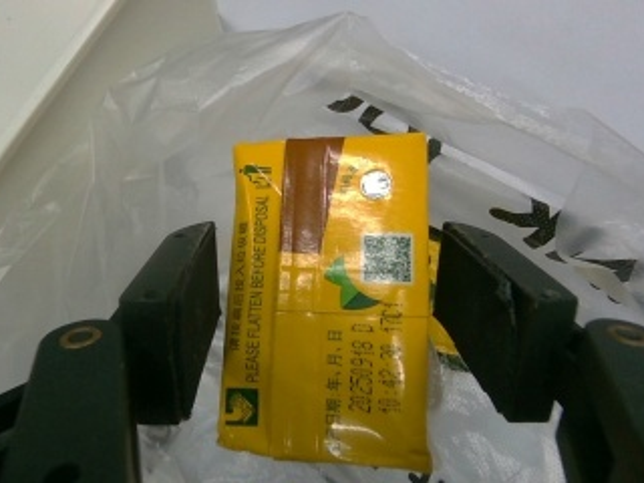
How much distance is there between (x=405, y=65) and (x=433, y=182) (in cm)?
6.0

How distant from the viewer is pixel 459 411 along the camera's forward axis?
17.6cm

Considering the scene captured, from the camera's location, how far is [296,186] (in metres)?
0.088

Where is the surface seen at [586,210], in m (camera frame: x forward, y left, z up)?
(0.139, -0.082, 0.010)

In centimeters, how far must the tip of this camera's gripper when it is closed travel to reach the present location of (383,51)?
6.8

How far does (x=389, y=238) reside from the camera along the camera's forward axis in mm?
84

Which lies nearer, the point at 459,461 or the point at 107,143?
the point at 107,143

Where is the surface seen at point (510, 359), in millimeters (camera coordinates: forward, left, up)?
(75, -31, -20)

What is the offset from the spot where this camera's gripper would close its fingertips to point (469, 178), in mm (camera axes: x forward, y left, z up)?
(62, -54, 31)

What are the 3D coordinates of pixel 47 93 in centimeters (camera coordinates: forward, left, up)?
(13.1, 8.5, 4.6)

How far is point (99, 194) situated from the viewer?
0.507 ft

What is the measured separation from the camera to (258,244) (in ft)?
0.281

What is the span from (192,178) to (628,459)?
178mm

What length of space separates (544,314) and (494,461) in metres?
0.130

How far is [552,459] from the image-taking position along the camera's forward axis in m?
0.169

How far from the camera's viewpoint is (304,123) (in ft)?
0.651

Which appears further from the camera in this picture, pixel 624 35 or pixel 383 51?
pixel 624 35

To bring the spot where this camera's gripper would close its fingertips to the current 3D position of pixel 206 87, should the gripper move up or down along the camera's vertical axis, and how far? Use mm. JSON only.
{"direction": "up", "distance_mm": 50}

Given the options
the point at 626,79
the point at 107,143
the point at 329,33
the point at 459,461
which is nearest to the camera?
the point at 329,33

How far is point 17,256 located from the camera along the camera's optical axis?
0.134m

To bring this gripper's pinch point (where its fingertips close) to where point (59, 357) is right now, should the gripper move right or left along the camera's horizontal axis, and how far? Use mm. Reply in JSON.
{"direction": "left", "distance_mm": 41}

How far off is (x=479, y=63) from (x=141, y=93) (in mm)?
154

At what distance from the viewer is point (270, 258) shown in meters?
0.085

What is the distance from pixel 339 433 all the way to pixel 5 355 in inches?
4.77

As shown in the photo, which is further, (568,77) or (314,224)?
(568,77)

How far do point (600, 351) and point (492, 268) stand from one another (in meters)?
0.022

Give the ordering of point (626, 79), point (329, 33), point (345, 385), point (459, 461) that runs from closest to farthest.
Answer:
1. point (345, 385)
2. point (329, 33)
3. point (459, 461)
4. point (626, 79)
